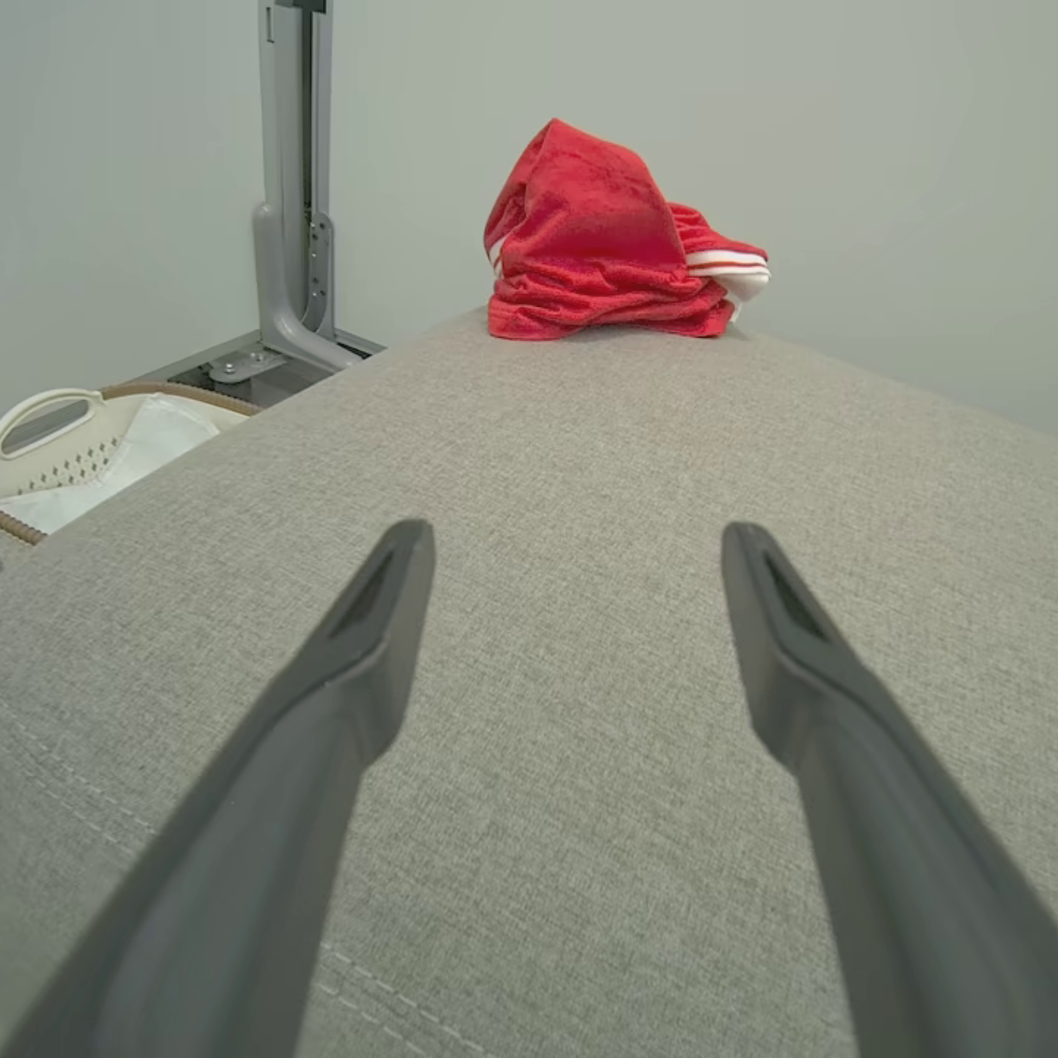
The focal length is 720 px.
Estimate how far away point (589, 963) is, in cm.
18.0
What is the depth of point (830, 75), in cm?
66.7
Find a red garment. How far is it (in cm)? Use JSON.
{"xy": [591, 240], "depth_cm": 43.4}
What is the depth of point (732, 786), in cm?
21.5
